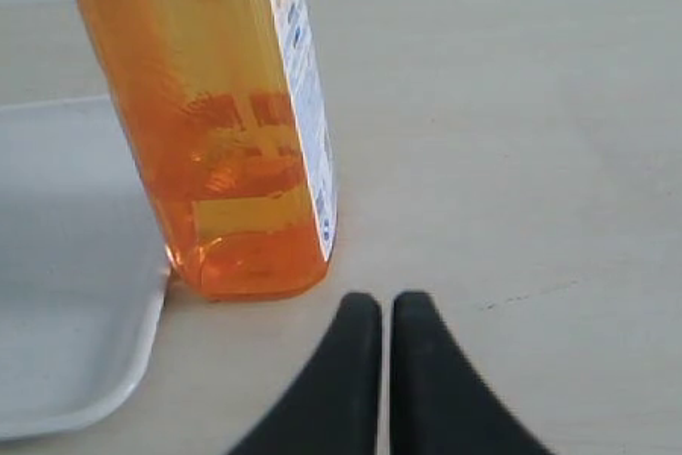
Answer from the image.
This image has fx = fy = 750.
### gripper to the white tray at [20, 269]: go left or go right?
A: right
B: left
B

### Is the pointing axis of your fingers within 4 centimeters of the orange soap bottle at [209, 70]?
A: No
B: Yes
A

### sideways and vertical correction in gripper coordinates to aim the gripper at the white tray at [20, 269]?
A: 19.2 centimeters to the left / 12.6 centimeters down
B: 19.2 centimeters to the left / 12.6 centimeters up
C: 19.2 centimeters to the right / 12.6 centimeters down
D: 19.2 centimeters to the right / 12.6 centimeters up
A

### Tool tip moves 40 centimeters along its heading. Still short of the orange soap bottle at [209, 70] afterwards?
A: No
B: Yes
A

